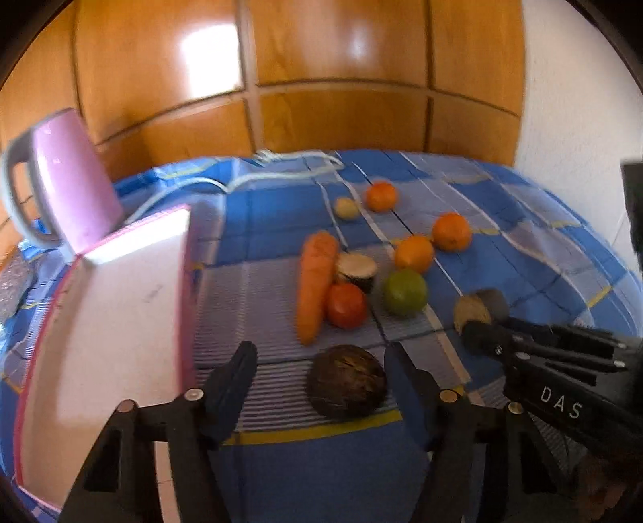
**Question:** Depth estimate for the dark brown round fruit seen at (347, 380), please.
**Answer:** 11.2 centimeters

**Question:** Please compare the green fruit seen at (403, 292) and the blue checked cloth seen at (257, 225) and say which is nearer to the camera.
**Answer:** the green fruit

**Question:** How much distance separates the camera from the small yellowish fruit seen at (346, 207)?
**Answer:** 26.3 centimeters

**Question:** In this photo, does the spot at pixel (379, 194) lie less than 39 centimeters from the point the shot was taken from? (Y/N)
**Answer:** Y

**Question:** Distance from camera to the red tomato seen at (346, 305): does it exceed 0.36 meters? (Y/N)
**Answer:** N

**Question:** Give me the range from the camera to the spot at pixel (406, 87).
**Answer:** 38.7 centimeters

